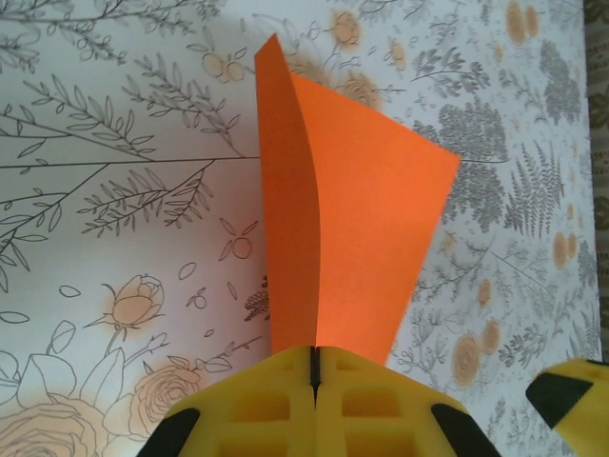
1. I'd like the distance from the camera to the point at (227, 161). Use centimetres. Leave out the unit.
15.7
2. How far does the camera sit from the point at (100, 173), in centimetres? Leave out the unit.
12.7
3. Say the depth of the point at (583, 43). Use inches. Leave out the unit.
18.4
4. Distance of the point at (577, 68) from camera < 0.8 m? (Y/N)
Y
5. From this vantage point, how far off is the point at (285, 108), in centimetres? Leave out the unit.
10.8
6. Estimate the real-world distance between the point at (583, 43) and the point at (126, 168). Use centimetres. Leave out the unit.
57.7
